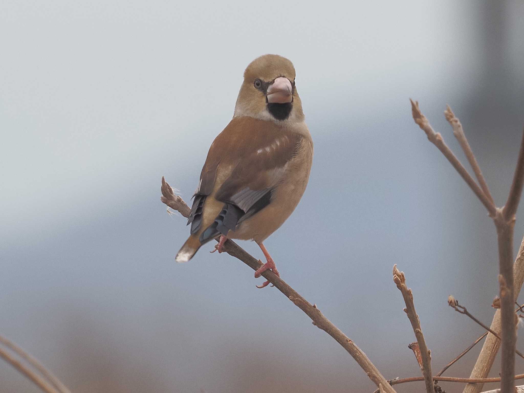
How wide do my fingers need to spread to hold the bird near (253, 164)? Roughly is fine. Reply in plain English. The physical width of the bird near (253, 164) comes out to 2 inches.
Can you tell how far the bird near (253, 164) is from the camera? Roughly is fine. Reply in plain English. The bird near (253, 164) appears at a camera distance of 18 inches.
